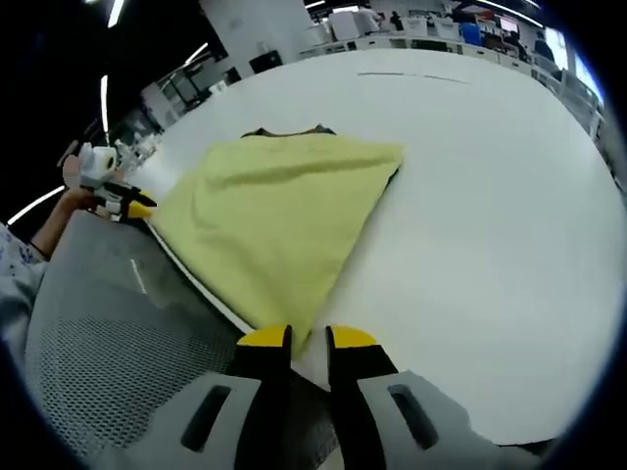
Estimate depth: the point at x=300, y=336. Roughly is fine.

12 centimetres

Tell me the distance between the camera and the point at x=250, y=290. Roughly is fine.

15 centimetres

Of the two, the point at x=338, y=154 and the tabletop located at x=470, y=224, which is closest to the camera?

the tabletop located at x=470, y=224

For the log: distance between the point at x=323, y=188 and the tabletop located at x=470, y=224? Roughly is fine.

13 centimetres

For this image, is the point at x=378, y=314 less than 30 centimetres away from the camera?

yes

